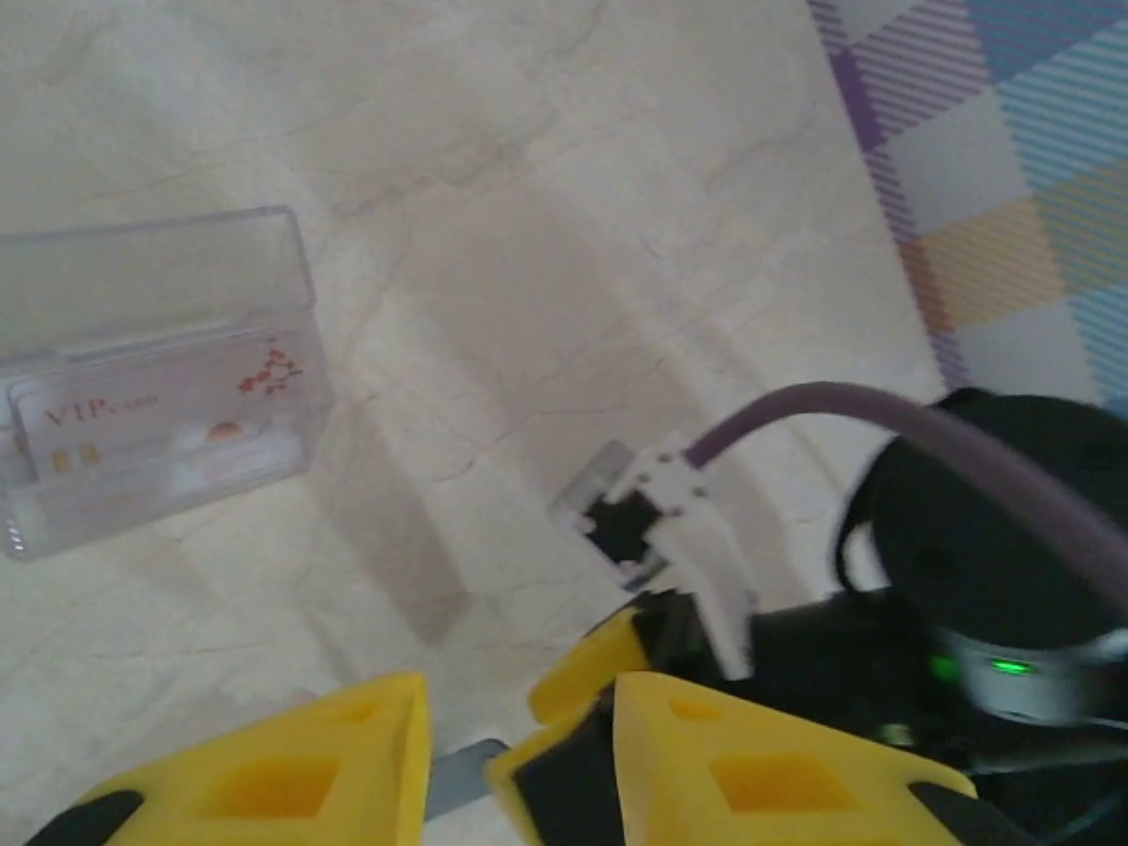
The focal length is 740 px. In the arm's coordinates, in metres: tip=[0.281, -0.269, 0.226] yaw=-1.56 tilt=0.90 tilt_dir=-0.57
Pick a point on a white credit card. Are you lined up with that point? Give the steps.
White credit card: at (109, 414)
Going straight down, the gripper lands at: (185, 656)
Offset right in the image ~ -0.037 m
Offset up in the image ~ 0.073 m
Image right, in the arm's axes = (cos(yaw), sin(yaw)) = (cos(-1.56), sin(-1.56)) = (0.011, -1.000)
Image up, in the arm's axes = (-sin(yaw), cos(yaw)) = (1.000, 0.011)
Move = offset right * image right + offset up * image up = -0.037 * (0.011, -1.000) + 0.073 * (1.000, 0.011) = (0.073, 0.038) m
Goal = tip + move = (0.281, -0.269) + (0.073, 0.038) = (0.354, -0.231) m
Length of the move = sqrt(0.073**2 + 0.038**2) = 0.082 m
Lined up (within 0.02 m)? 0.082 >= 0.02, so no
